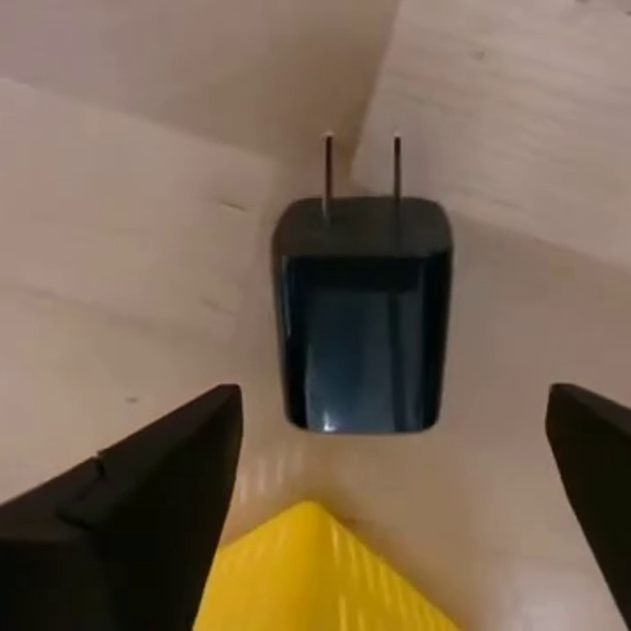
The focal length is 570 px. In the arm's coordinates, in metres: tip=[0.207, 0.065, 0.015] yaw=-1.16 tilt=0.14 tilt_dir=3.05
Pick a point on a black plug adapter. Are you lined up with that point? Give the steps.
Black plug adapter: pixel (365, 314)
Going straight down, the gripper lands at: (404, 407)
Offset right in the picture: about -0.007 m
Offset up in the picture: about 0.021 m
Picture right, in the arm's axes = (cos(yaw), sin(yaw)) = (cos(-1.16), sin(-1.16)) = (0.399, -0.917)
Picture up, in the arm's axes = (-sin(yaw), cos(yaw)) = (0.917, 0.399)
Move = offset right * picture right + offset up * picture up = -0.007 * (0.399, -0.917) + 0.021 * (0.917, 0.399) = (0.016, 0.015) m
New position = tip + move = (0.207, 0.065) + (0.016, 0.015) = (0.223, 0.080) m
Length of the move = sqrt(0.016^2 + 0.015^2) = 0.022 m
Lined up (within 0.02 m)? 0.022 >= 0.02, so no
